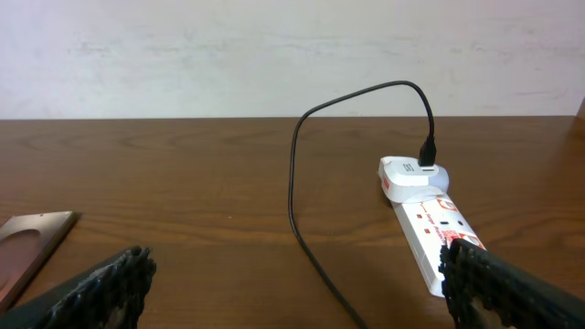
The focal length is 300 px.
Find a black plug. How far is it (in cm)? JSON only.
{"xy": [427, 154], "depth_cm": 33.6}
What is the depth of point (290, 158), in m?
0.474
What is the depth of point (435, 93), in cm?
58.6
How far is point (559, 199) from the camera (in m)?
0.368
